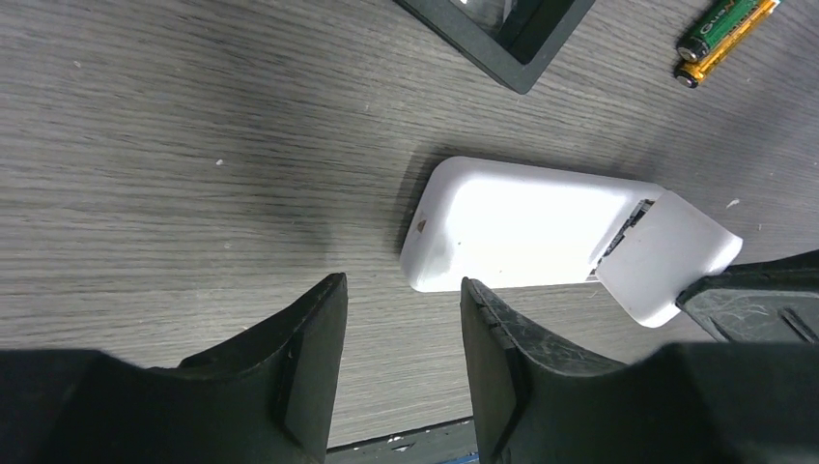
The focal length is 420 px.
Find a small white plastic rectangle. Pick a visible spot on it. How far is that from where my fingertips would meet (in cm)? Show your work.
Where the fingertips would meet: at (400, 284), depth: about 14.9 cm
Small white plastic rectangle: at (678, 246), depth: about 17.0 cm
Forward = object depth - fingertip depth = 17.0 - 14.9 = 2.1 cm
Right of the fingertips: about 11.4 cm
Down from the fingertips: about -1.3 cm
Straight-line distance = sqrt(forward^2 + right^2 + down^2) = sqrt(2.1^2 + 11.4^2 + (-1.3)^2) = 11.7 cm
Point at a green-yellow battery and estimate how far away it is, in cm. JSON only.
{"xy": [706, 38], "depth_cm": 15.1}
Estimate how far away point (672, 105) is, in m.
0.179
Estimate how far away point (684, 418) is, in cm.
3.4
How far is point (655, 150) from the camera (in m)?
0.193
